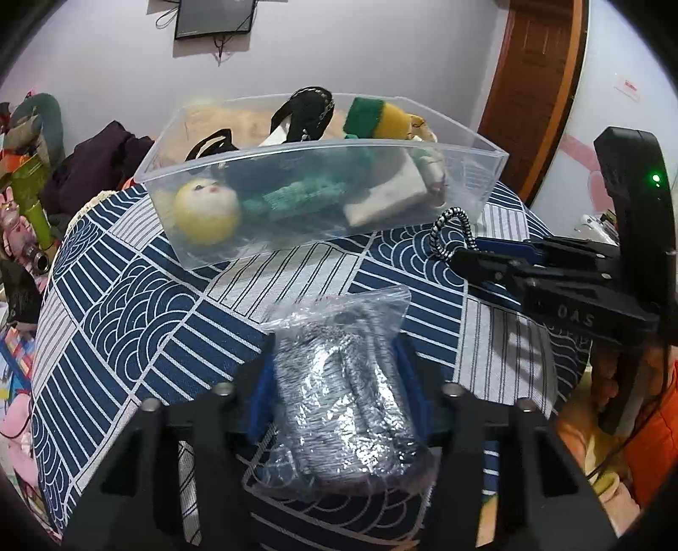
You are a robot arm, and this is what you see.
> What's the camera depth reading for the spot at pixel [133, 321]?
about 11.9 cm
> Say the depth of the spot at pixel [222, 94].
about 106.1 cm
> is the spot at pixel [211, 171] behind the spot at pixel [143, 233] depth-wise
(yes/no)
no
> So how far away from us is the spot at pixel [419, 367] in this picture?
about 8.7 cm
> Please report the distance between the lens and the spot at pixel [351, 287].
about 15.3 cm
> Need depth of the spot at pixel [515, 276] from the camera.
about 11.8 cm
